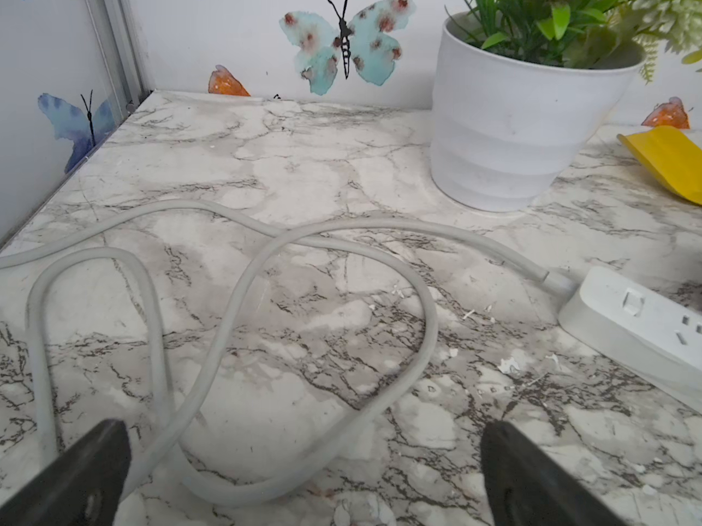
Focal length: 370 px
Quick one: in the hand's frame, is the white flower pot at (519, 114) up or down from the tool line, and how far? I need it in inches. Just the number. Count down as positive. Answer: -1.7
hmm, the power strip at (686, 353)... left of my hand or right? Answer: right
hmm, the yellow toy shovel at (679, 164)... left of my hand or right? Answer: right
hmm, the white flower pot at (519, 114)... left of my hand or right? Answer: right
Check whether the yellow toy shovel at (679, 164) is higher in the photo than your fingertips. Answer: yes
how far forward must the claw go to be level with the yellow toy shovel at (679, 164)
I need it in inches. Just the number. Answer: 10.3
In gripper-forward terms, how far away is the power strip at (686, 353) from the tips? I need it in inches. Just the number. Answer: 3.1
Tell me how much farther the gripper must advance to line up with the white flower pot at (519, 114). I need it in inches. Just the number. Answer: 6.9
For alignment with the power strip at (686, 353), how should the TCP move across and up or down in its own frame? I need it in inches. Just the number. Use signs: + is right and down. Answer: [7.8, 2.0]
